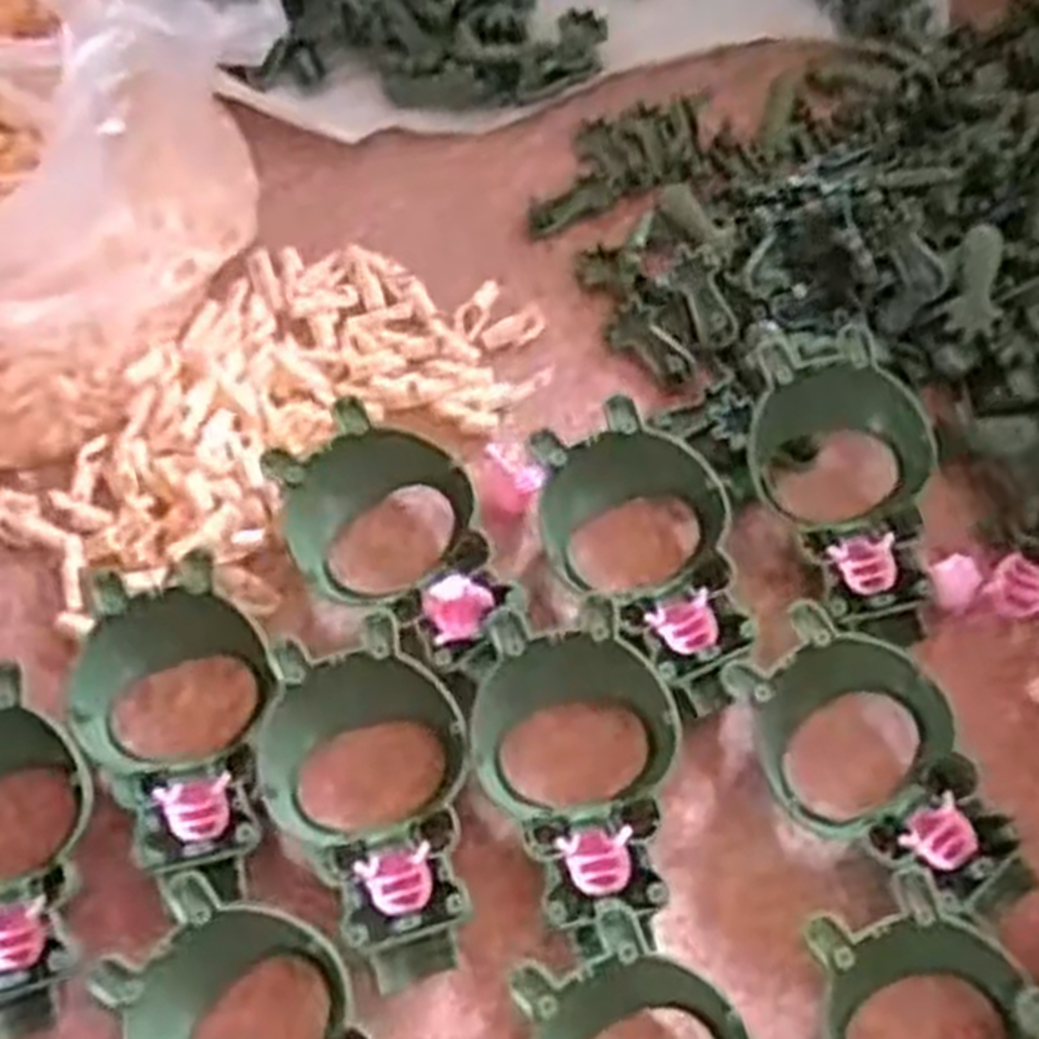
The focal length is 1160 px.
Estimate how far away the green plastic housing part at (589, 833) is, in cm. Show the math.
Endpoints: (614, 639), (586, 962)
Physical size: about 9.7 cm
Apparent size = sqrt((614 - 586)^2 + (962 - 639)^2) = 324 px
Distance = focal length * physical size / apparent size = 1160 * 9.7 / 324 = 34.7 cm
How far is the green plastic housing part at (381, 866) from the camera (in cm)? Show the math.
Endpoints: (281, 640), (389, 995)
Physical size: about 11.0 cm
Apparent size = sqrt((389 - 281)^2 + (995 - 640)^2) = 371 px
Distance = focal length * physical size / apparent size = 1160 * 11.0 / 371 = 34.4 cm
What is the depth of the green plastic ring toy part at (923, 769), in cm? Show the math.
Endpoints: (792, 619), (1029, 878)
Physical size: about 10.5 cm
Apparent size = sqrt((1029 - 792)^2 + (878 - 619)^2) = 351 px
Distance = focal length * physical size / apparent size = 1160 * 10.5 / 351 = 34.7 cm
